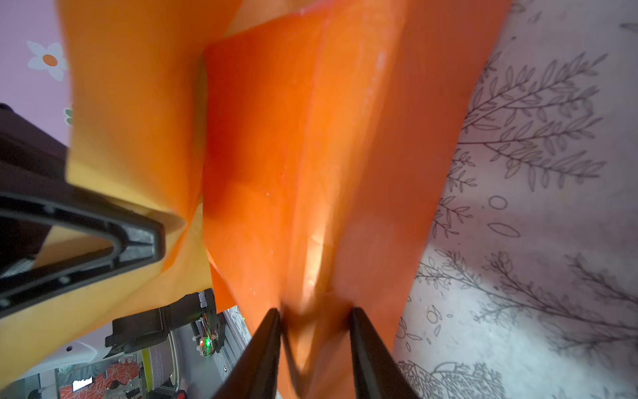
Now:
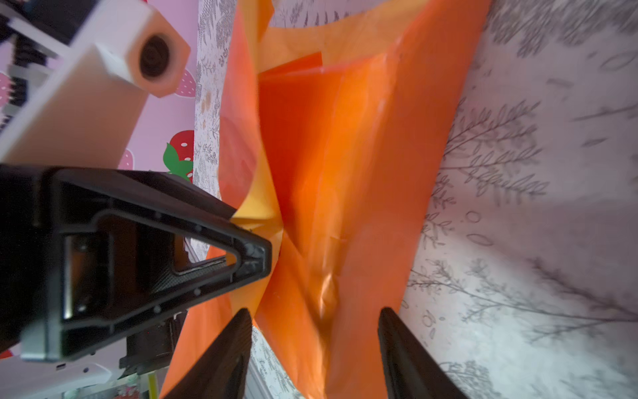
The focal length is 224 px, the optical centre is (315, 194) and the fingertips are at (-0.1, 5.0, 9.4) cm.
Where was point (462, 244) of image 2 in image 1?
[481, 234]
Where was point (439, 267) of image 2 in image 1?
[450, 259]
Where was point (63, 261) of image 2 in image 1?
out of view
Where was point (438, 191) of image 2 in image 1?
[455, 170]
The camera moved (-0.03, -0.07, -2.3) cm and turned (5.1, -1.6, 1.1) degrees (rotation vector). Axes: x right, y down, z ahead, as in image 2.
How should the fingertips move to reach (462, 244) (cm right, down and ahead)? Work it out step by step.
In image 1: (481, 234)
Lens distortion: small
Corrected for the turn = (481, 234) rotated by (-5.1, 1.6, -1.1) degrees = (495, 253)
Shift in x = 495 - 462 = 33 px
Pixels from centre = 495 - 315 = 180 px
Depth = (focal length · move right - pixels from centre · move ahead) / shift = (224 · (-0.03) - 180 · (-2.3)) / 33 = (-6.72 - (-414)) / 33 = 407.28 / 33 = 12.3 cm
Right of the camera = (x - centre x) · depth / focal length = (462 - 315) · 12.3 / 224 = 8.1 cm
Down from the camera = (y - centre y) · depth / focal length = (244 - 194) · 12.3 / 224 = 2.7 cm
Offset = (right, down, depth) - fingertips = (8.1, 2.7, 12.3) - (-0.1, 5.0, 9.4) = (8.2, -2.3, 2.9) cm
Between the fingers? no
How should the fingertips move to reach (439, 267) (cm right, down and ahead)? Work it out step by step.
In image 1: (450, 259)
Lens distortion: small
Corrected for the turn = (450, 259) rotated by (-5.1, 1.6, -1.1) degrees = (464, 280)
Shift in x = 464 - 439 = 25 px
Pixels from centre = 464 - 315 = 149 px
Depth = (focal length · move right - pixels from centre · move ahead) / shift = (224 · (-0.03) - 149 · (-2.3)) / 25 = (-6.72 - (-342.7)) / 25 = 335.98 / 25 = 13.4 cm
Right of the camera ≈ 7.4 cm
Down from the camera ≈ 4.1 cm
Offset = (right, down, depth) - fingertips = (7.4, 4.1, 13.4) - (-0.1, 5.0, 9.4) = (7.5, -0.9, 4.0) cm
Between the fingers? no
